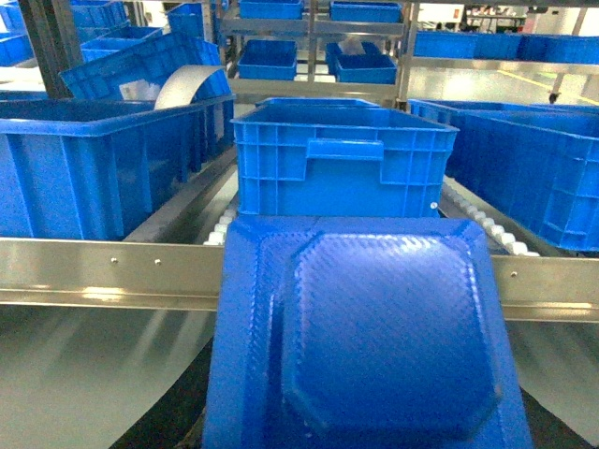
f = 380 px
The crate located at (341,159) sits 52.6 centimeters from the camera.
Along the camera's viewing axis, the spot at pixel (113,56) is 86.5 centimeters out.
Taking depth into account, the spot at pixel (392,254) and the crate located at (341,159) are 47.1 centimeters apart.
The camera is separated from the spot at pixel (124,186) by 52.4 centimeters.
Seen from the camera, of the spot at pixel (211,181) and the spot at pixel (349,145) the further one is the spot at pixel (211,181).
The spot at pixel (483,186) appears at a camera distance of 76.9 centimeters.
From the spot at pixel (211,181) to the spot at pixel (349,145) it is 39.7 centimeters.
